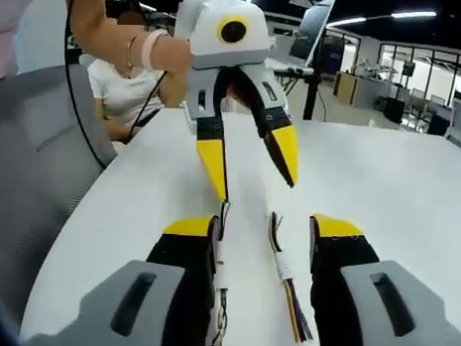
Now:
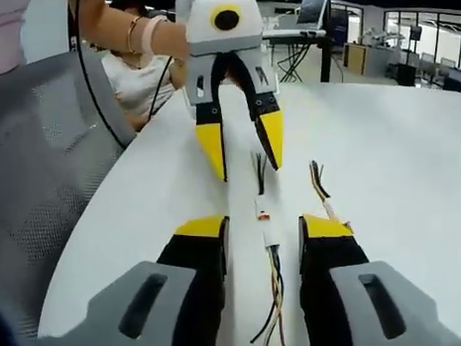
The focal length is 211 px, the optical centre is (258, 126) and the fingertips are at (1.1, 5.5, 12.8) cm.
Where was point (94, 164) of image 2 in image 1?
[74, 181]
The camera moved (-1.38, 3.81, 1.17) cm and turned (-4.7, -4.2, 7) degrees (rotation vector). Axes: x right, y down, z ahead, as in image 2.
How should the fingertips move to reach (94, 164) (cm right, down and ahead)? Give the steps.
Match in image 1: (74, 181)
Lens distortion: too large to triangulate
Estimated depth ~ 20.8 cm
Right of the camera ~ -21.3 cm
Down from the camera ~ 4.8 cm
Offset = (right, down, depth) - fingertips = (-21.3, 4.8, 20.8) - (1.1, 5.5, 12.8) = (-22.4, -0.7, 8.0) cm
Between the fingers? no
